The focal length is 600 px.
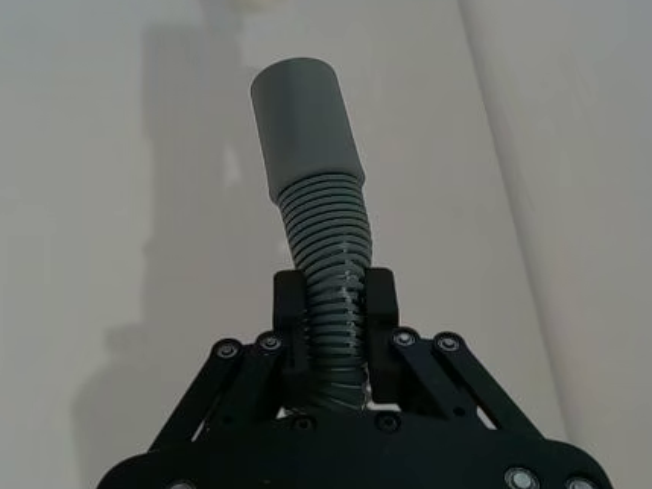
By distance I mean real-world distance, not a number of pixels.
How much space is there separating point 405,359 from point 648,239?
0.303 m

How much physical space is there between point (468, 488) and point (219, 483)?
0.139 feet

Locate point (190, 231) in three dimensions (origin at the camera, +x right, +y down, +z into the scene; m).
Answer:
(-0.066, -0.006, 0.289)

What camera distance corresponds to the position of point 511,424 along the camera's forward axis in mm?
127

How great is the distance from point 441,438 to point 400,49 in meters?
0.312

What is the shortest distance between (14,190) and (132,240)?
55 mm

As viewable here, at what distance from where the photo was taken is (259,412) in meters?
0.141

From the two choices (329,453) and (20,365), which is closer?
(329,453)

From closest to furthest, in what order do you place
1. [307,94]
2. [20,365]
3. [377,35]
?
[307,94] → [20,365] → [377,35]

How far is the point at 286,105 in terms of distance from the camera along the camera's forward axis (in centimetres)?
18.1

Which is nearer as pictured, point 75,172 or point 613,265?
point 75,172

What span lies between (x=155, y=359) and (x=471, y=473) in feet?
0.646

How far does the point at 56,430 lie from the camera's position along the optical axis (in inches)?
9.85

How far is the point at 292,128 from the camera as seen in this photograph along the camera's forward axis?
0.587 ft

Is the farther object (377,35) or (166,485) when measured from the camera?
(377,35)

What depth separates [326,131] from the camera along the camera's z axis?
0.588ft

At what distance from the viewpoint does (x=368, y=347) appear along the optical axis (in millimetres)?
157

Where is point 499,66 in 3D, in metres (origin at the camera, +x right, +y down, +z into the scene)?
(0.126, -0.130, 0.429)

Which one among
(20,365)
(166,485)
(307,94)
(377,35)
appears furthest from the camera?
(377,35)

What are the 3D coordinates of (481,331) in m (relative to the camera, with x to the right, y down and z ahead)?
(0.095, 0.053, 0.372)

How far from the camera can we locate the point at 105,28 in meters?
0.280

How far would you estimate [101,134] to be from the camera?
0.898ft

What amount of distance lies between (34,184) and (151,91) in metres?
0.072
